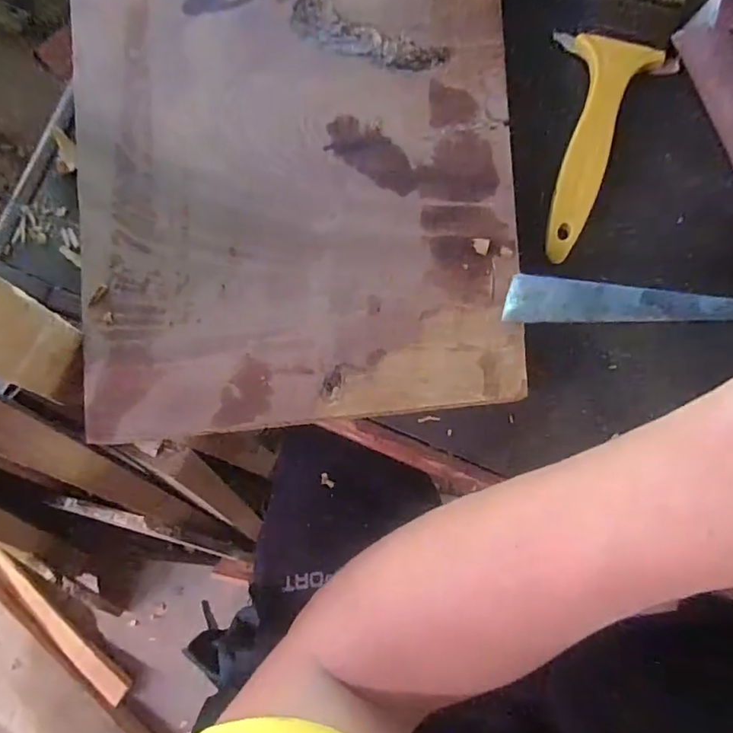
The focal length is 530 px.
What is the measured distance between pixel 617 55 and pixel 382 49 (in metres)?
0.118

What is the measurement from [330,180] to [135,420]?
15.4 cm

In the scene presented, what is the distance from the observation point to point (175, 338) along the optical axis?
0.266m

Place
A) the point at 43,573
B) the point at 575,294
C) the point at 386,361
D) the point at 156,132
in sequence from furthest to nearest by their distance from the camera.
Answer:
the point at 43,573 > the point at 156,132 > the point at 386,361 > the point at 575,294

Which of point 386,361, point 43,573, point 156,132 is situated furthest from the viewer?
point 43,573

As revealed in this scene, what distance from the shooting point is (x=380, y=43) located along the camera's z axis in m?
0.280

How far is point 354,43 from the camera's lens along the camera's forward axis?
0.928ft

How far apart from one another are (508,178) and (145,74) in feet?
0.656

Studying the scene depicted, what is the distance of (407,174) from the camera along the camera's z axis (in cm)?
26.7

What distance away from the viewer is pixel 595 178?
274 millimetres

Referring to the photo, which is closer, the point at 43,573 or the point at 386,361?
the point at 386,361

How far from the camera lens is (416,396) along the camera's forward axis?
9.99 inches

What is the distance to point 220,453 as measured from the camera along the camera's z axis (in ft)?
1.717

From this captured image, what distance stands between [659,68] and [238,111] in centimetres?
21.9

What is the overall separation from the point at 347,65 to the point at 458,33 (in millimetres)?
58

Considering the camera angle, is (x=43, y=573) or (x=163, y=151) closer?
(x=163, y=151)

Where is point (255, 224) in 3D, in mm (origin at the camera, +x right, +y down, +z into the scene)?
(-56, -71, 269)

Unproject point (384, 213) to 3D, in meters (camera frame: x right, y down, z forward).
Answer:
(0.008, -0.075, 0.265)

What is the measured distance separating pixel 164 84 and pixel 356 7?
0.109 m

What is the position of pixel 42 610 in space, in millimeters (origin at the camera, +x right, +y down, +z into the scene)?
(-560, 422, 892)

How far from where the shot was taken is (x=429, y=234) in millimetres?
261

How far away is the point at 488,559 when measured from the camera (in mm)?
190

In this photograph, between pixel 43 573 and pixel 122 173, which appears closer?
pixel 122 173
